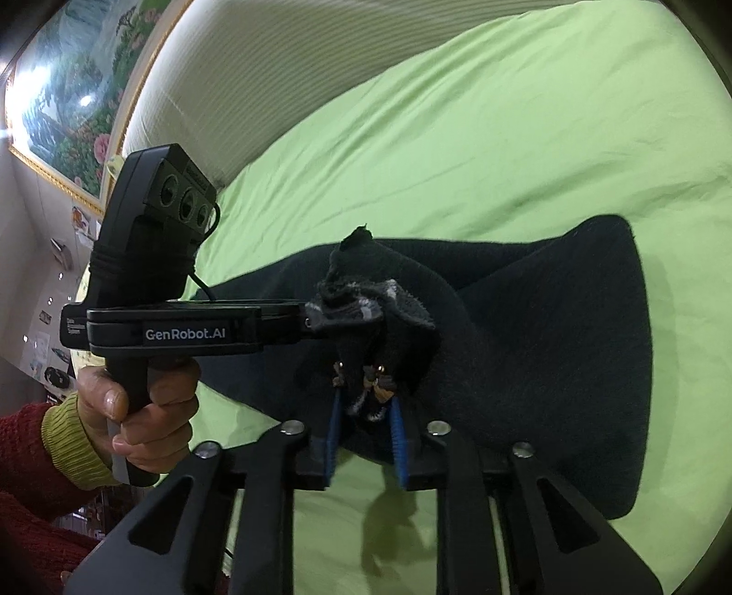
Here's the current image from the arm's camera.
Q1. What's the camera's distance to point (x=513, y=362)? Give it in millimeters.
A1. around 115 mm

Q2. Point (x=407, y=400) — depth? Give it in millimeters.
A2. around 100 mm

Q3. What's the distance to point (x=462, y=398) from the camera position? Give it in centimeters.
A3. around 11.5 cm

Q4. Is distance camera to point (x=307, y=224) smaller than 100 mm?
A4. no

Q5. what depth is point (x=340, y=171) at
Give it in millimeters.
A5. around 302 mm

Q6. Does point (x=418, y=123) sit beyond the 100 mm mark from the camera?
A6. yes

